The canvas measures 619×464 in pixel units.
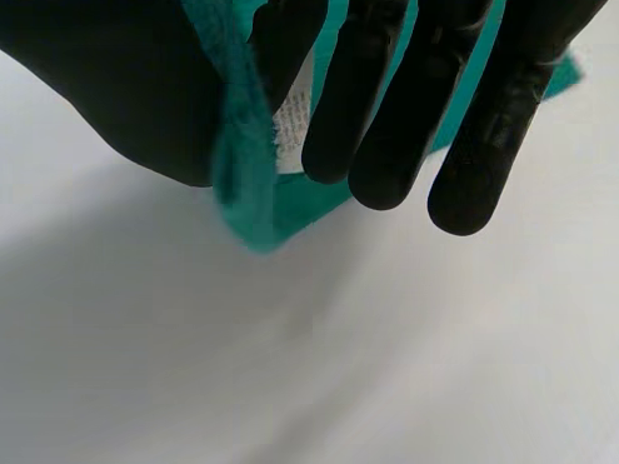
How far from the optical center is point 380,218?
33.7 cm

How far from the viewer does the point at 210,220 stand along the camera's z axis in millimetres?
301

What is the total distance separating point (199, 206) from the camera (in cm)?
30.1

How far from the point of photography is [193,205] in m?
0.30
